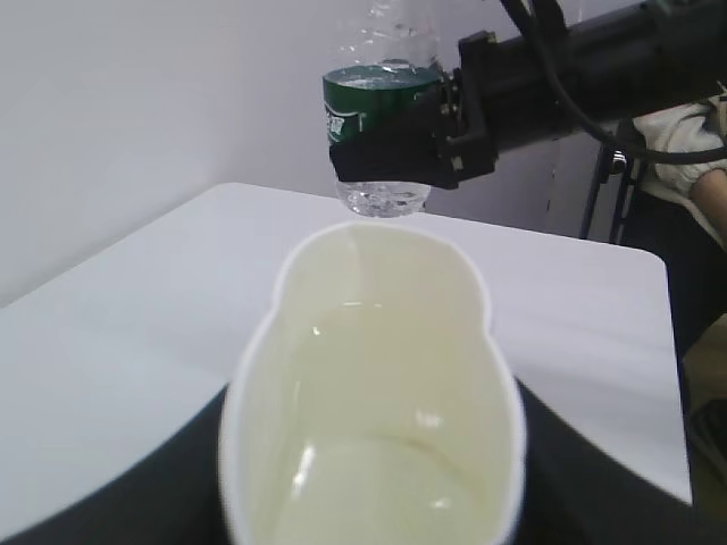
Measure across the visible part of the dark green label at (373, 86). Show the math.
True size: about 3.2 cm
Edges: (364, 66), (388, 116)
Apparent size = sqrt((388 - 364)^2 + (116 - 66)^2) = 55 px
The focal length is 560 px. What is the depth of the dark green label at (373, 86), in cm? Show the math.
Depth = focal length * true size / apparent size = 560 * 3.2 / 55 = 32.6 cm
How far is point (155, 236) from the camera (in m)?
0.66
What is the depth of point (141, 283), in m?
0.57
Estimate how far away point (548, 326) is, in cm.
50.6
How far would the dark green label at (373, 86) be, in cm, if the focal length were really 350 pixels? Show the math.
Depth = focal length * true size / apparent size = 350 * 3.2 / 55 = 20.4 cm
